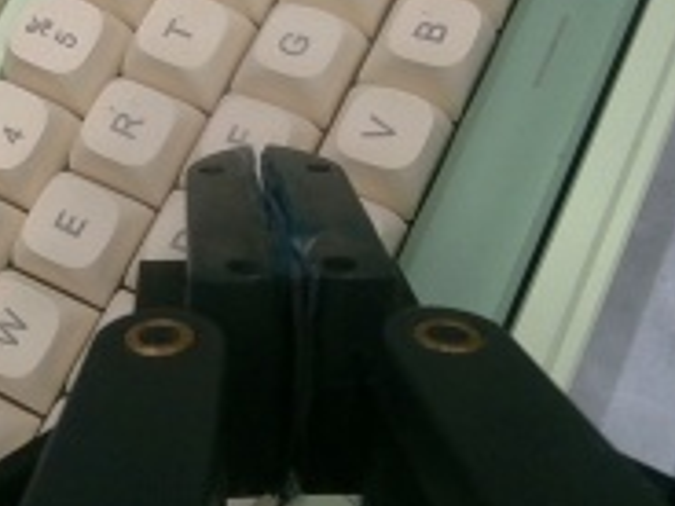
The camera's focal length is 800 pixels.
Q1. Distance from camera: which is greater, point (493, 225) or point (515, 423)?
A1. point (493, 225)

Q2. Distance from camera: which is greater, point (379, 368) or point (23, 75)?
A2. point (23, 75)

Q3. If you measured straight from point (379, 368) to the keyboard at pixel (45, 49) with a ruler, what would you get?
A3. approximately 3.3 in

Q4. Range to the keyboard at pixel (45, 49)?
A4. approximately 5.0 in

Q5. How far into the scene is point (519, 119), counting from the camera?
A5. approximately 4.9 in

Q6. Based on this photo, what's the distance between point (519, 119) and point (23, 75)?
A6. approximately 3.1 in

Q7. What's the range from the camera to point (247, 137)?
A7. approximately 4.9 in

Q8. Check whether the distance from the camera to point (207, 5) exceeds 8.1 in. Answer yes or no.
A8. no

